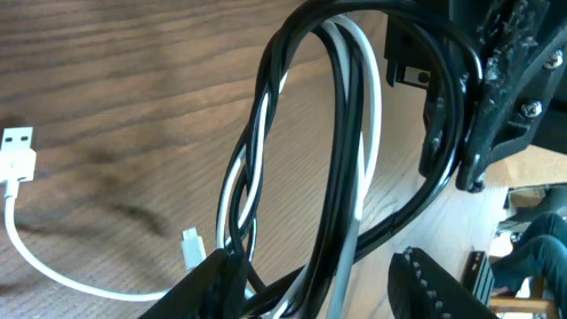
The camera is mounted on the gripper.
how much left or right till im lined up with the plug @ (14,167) 146 mm to the left
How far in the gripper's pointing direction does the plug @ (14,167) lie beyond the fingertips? 81 mm
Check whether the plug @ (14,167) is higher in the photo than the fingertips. yes
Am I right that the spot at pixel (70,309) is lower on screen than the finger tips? yes
